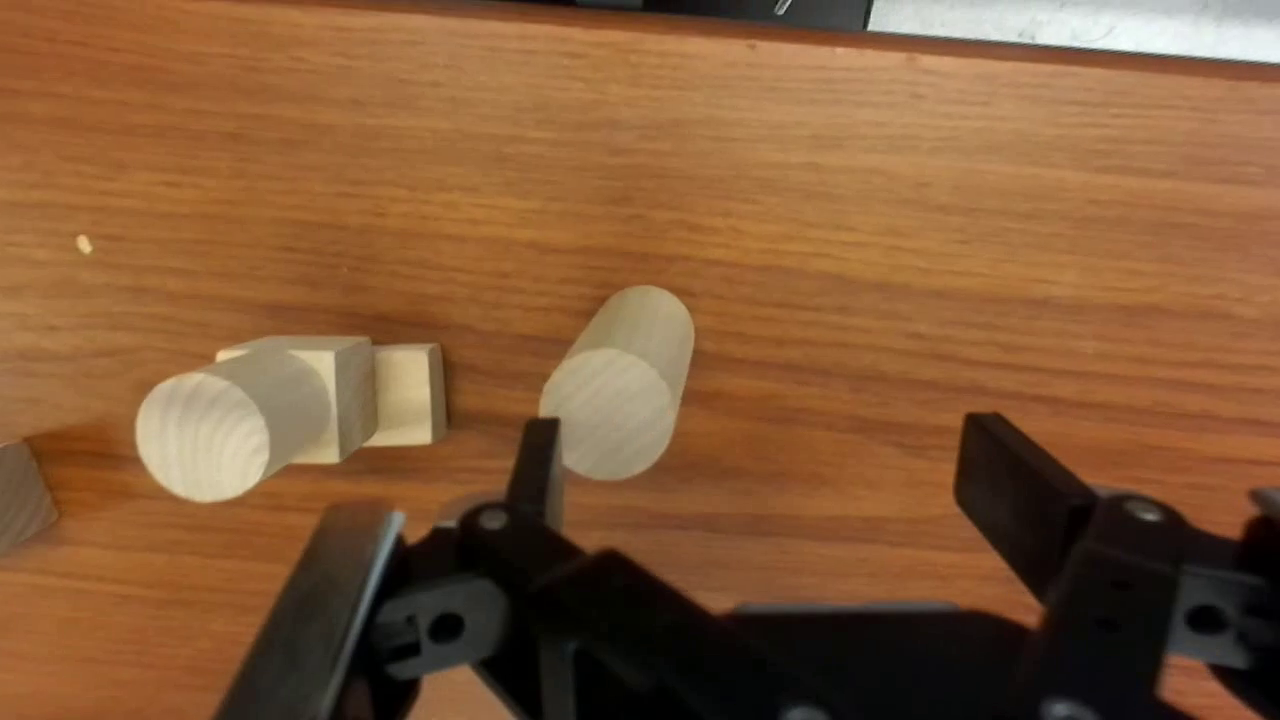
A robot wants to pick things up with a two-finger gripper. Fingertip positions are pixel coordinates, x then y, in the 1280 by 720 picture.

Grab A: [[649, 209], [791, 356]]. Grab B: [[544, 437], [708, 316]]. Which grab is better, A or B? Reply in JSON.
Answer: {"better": "B", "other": "misses"}

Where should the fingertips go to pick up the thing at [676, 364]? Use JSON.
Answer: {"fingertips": [[558, 300], [699, 440]]}

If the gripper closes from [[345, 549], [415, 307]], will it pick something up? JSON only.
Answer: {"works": false, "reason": "slips"}

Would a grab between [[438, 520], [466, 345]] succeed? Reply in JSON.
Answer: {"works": false, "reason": "misses"}

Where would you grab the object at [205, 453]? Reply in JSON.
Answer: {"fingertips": [[303, 501], [317, 314]]}

